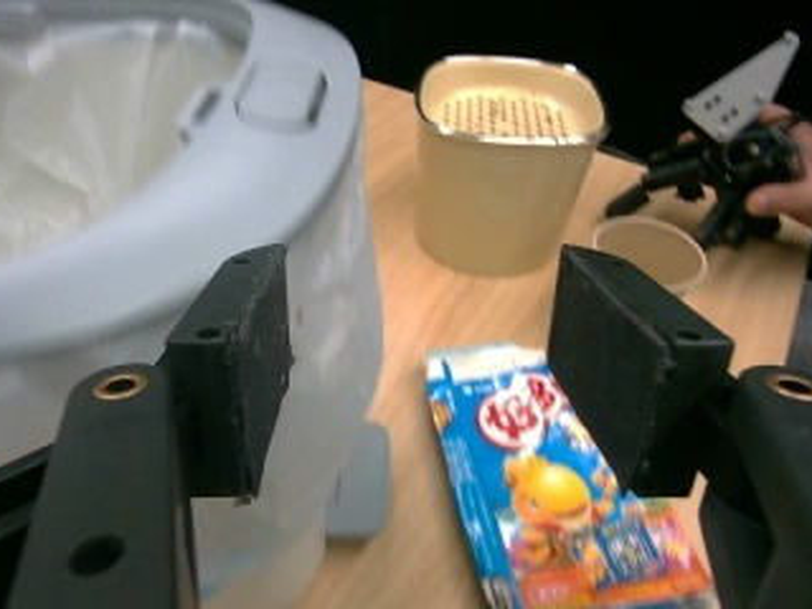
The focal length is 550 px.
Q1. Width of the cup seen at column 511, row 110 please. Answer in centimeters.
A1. 12.3 centimeters.

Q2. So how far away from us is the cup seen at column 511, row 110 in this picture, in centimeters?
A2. 46.1 centimeters.

